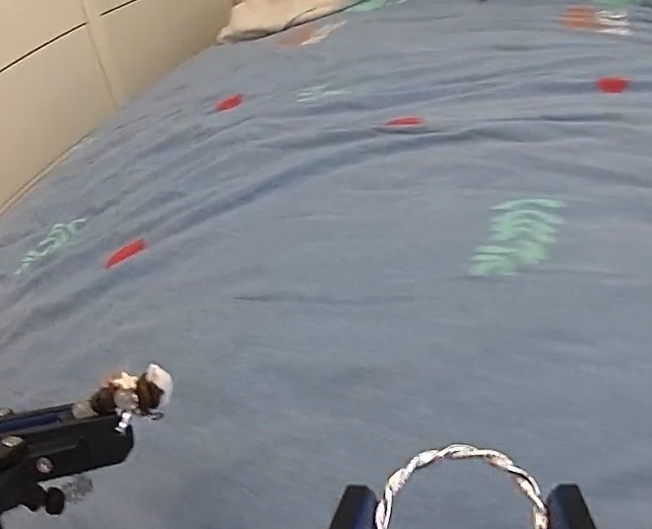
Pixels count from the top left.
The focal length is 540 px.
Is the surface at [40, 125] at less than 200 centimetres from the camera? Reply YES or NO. YES
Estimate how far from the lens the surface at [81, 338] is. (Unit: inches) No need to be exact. Approximately 16 inches.
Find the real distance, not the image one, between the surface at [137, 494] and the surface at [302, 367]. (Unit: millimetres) I get 123 millimetres.
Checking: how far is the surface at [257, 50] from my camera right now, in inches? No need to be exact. 42 inches from the camera.
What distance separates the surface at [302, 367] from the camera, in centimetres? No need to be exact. I'd say 31 centimetres.
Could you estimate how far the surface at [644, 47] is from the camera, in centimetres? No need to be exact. The camera is 65 centimetres from the surface at [644, 47].
